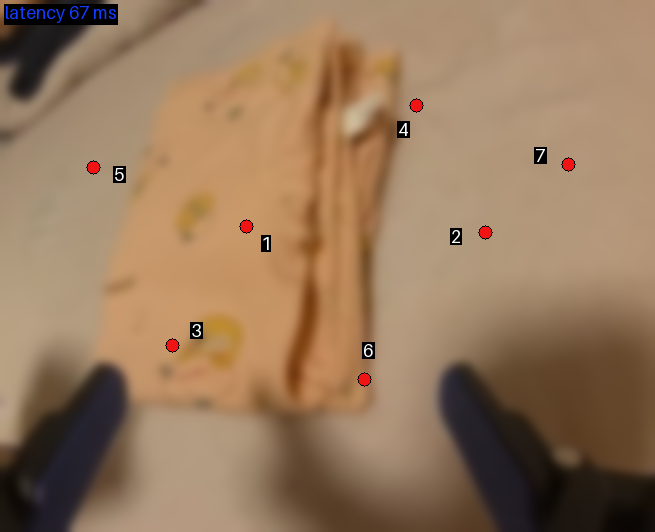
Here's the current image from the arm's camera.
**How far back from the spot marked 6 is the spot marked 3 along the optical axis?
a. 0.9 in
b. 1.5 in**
b

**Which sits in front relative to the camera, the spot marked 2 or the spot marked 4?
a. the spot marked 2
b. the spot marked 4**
a

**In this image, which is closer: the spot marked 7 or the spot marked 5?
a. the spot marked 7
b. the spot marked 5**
a

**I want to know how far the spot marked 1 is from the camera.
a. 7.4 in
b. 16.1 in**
a

